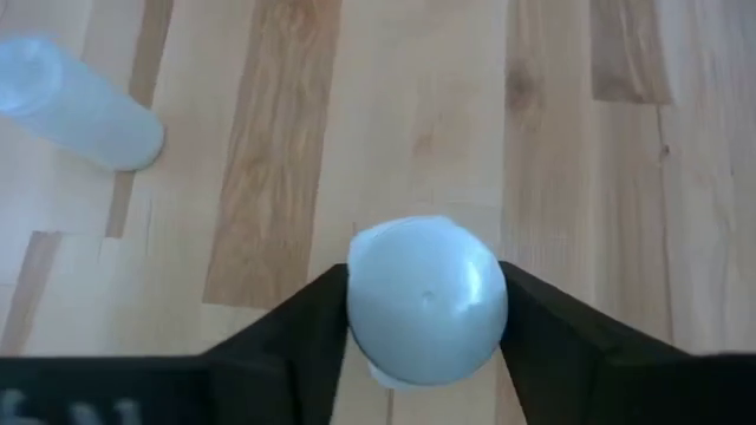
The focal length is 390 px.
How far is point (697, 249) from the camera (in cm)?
17.7
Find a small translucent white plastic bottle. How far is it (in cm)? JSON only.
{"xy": [59, 99], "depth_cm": 13.4}
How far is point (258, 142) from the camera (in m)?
0.19
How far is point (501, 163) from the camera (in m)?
0.19
